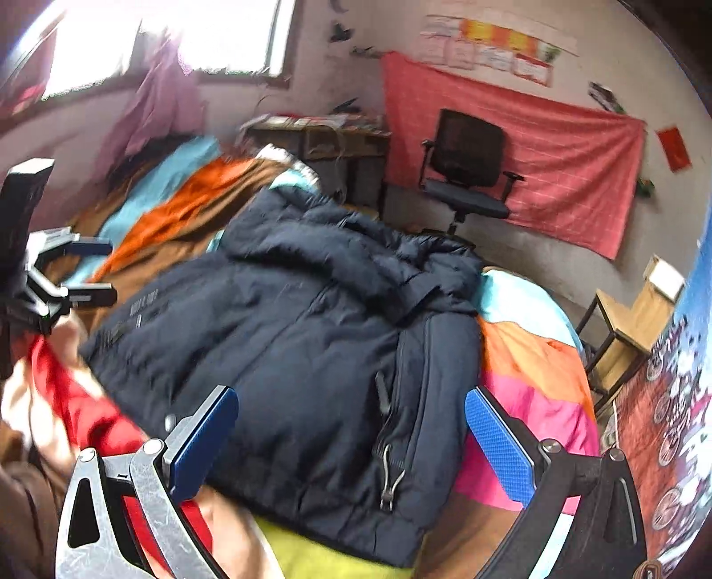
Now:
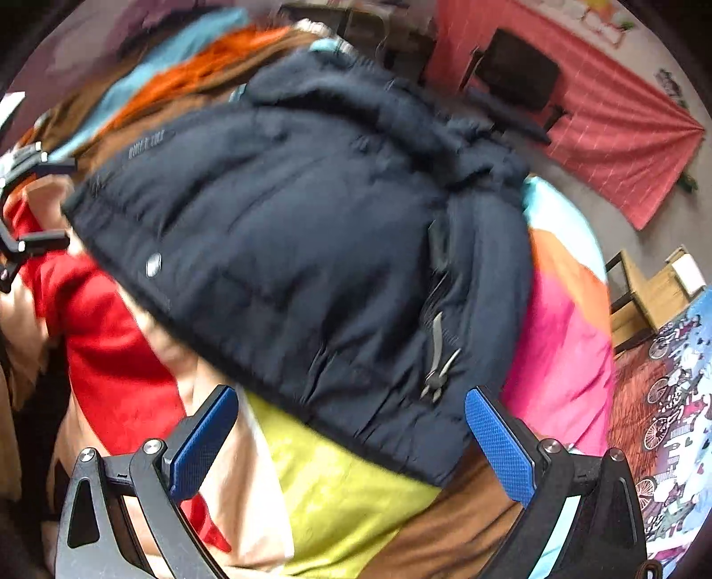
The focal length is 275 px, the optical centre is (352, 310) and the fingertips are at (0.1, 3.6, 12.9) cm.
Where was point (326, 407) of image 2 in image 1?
[311, 522]
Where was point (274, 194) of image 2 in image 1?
[254, 369]
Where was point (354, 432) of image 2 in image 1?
[333, 536]
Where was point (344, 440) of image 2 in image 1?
[328, 542]
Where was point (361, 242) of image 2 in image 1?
[319, 408]
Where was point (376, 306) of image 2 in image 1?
[334, 452]
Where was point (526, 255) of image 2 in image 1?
[471, 370]
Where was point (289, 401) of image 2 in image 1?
[284, 518]
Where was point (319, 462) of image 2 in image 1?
[311, 559]
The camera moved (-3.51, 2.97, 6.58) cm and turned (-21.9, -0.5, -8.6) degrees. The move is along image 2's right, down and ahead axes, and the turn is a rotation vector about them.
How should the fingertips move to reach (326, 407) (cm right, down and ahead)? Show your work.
In image 1: (311, 522)
Lens distortion: too large to triangulate
Depth by eye ≈ 13.8 cm
Right of the camera ≈ -1.3 cm
Down from the camera ≈ 5.1 cm
Offset = (right, down, depth) - fingertips = (-1.3, 5.1, 13.8) - (0.1, 3.6, 12.9) = (-1.4, 1.5, 0.9) cm
If I closed now, would that point be between the fingertips? maybe
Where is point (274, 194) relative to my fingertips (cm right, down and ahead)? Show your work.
In image 1: (254, 369)
Lens distortion: too large to triangulate
Depth by eye ≈ 18.7 cm
Right of the camera ≈ -5.8 cm
Down from the camera ≈ -8.6 cm
Offset = (right, down, depth) - fingertips = (-5.8, -8.6, 18.7) - (0.1, 3.6, 12.9) = (-5.9, -12.2, 5.8) cm
If I closed now, would that point be between the fingertips? no
